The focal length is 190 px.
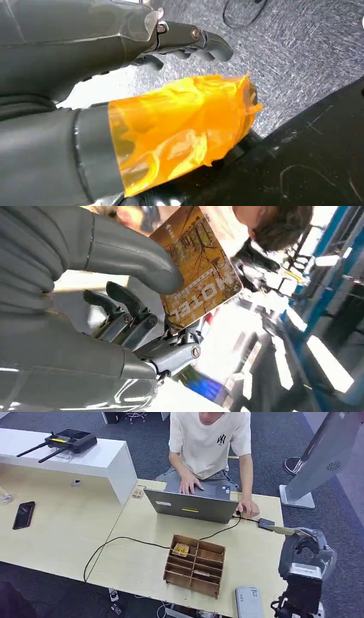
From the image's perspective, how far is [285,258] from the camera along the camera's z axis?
1.867 m

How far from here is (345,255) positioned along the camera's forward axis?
133.38 inches

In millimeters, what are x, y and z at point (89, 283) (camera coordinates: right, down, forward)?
(-276, -79, 548)

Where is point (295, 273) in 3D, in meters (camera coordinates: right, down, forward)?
(1.156, -0.386, 1.882)

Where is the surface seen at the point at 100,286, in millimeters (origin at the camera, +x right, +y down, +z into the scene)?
(-262, -77, 590)

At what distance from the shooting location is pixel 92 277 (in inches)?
21.61

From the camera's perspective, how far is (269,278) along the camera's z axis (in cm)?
188.8

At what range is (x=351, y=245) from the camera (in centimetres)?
335.1

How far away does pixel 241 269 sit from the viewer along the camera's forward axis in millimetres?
1953

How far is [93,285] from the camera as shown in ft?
1.846

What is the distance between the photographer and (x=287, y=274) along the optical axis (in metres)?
1.910

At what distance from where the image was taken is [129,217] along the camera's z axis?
590mm
